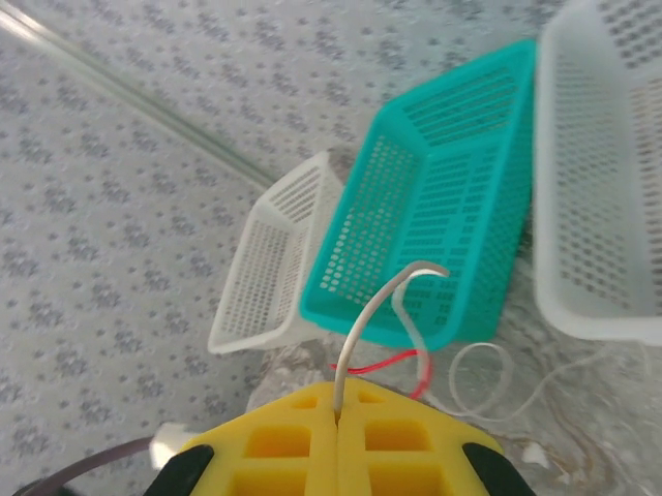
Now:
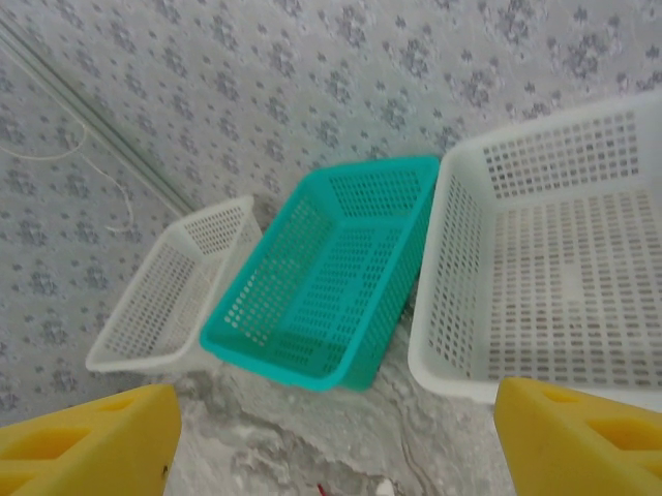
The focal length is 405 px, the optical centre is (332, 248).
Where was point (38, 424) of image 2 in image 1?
on the gripper
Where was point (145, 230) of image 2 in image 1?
[234, 212]
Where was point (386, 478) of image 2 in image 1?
[533, 442]
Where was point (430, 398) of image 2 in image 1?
[575, 341]
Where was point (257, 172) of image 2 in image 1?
[325, 123]
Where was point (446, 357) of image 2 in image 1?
[589, 288]
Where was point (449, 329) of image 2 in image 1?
[587, 252]
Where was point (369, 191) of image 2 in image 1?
[453, 109]
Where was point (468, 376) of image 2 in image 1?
[626, 308]
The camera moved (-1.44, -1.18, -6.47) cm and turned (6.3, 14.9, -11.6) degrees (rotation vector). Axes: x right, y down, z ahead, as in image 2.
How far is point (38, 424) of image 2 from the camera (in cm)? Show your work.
Same point in image 1: it moves with the camera, so can't triangulate
Depth by eye ≈ 7.2 cm
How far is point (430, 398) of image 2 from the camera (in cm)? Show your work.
Same point in image 1: (575, 341)
Lens distortion: small
Corrected for the turn = (575, 341) rotated by (-6.3, -14.9, 11.6) degrees = (430, 411)
Shift in y = 411 - 398 = 13 px
Pixels from centre = 411 - 248 = 163 px
Depth = (focal length × move down - pixels from centre × move ahead) / shift = (405 × (-1.18) - 163 × (-6.47)) / 13 = (-477.9 - (-1054.61)) / 13 = 576.71 / 13 = 44.4 cm
